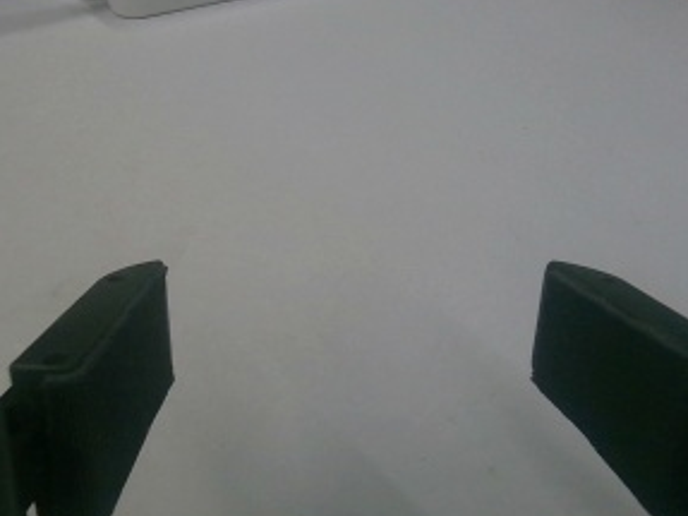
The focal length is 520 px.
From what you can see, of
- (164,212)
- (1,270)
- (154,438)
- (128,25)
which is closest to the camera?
(154,438)

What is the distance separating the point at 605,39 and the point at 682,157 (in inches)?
4.59

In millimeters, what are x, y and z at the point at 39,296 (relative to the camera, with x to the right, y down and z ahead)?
(-101, 13, 164)

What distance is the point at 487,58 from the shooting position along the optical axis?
0.984 ft

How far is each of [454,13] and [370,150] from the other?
16.5 cm

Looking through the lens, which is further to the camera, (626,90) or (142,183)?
(626,90)

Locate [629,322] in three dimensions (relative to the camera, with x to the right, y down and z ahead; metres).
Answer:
(0.041, 0.009, 0.079)

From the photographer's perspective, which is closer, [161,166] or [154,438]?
[154,438]

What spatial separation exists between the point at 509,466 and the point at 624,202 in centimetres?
13.0

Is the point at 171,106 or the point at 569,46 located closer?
the point at 171,106

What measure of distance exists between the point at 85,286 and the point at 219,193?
0.064 meters

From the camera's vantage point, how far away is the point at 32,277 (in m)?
0.169

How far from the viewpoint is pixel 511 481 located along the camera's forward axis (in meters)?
0.136

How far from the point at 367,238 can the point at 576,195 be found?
9.0 cm

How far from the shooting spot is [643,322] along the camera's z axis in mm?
79

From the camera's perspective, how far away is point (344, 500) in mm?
129

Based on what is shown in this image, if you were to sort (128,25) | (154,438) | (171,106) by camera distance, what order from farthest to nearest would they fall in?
(128,25) → (171,106) → (154,438)

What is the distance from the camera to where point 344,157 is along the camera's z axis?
0.229 m

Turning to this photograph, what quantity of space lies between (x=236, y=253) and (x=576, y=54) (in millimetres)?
239

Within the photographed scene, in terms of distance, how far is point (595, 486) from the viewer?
137 mm

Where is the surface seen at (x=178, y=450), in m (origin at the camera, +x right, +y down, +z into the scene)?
(-0.044, 0.051, 0.133)

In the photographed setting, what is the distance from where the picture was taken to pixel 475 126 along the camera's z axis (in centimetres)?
25.2

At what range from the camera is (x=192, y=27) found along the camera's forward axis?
1.029 ft
